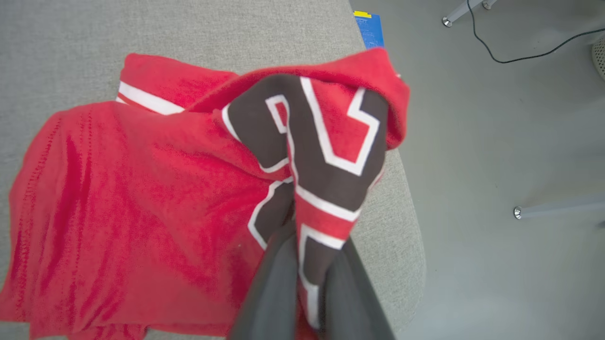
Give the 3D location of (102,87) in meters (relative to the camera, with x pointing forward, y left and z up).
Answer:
(0.168, 0.148, 0.062)

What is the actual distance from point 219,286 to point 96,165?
0.311ft

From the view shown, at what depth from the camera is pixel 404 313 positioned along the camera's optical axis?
0.201m

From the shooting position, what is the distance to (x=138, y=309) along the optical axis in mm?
124

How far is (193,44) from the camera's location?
19.0cm

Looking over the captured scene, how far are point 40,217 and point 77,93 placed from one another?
0.098 meters

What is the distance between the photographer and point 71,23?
171 mm

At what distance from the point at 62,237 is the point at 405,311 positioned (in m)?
0.250

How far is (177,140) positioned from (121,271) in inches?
3.12

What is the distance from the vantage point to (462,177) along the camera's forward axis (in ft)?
2.543

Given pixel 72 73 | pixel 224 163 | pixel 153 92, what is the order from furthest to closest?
pixel 72 73 > pixel 153 92 > pixel 224 163

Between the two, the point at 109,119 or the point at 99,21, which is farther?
the point at 99,21

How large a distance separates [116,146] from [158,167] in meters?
0.032

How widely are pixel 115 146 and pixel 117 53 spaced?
9.8cm

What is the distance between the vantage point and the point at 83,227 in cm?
12.3

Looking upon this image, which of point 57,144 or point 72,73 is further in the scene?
point 72,73

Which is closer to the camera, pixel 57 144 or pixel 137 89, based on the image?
pixel 57 144

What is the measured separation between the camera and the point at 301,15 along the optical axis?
22.3 centimetres

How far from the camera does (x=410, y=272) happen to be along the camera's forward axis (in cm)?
21.0

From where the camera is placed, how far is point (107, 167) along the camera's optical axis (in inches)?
4.98

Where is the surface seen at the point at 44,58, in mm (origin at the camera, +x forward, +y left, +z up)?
(162, 192, 83)

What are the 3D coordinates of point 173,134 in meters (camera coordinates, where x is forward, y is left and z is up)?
(0.119, 0.066, 0.018)

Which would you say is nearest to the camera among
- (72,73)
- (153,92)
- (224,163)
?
(224,163)
